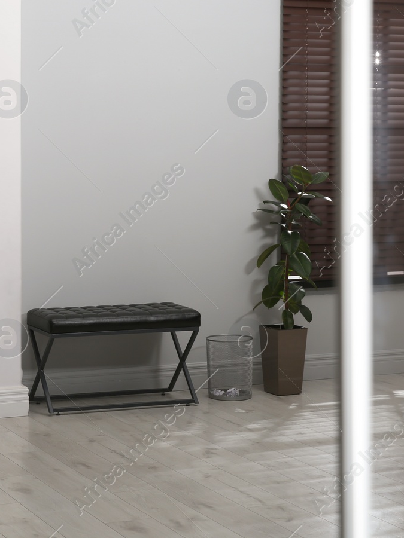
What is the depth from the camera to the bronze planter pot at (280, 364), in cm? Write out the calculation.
Edges: (281, 324), (281, 395)
Real size across the line of sight ≈ 35.8 cm
Size in the image = 395 - 324 = 71 px
Focal length ≈ 890 px
Distance = focal length · real size / size in the image = 890 · 35.8 / 71 = 448.8 cm
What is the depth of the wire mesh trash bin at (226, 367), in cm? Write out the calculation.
Edges: (229, 334), (229, 400)
Real size across the line of sight ≈ 32.7 cm
Size in the image = 400 - 334 = 66 px
Distance = focal length · real size / size in the image = 890 · 32.7 / 66 = 441.0 cm
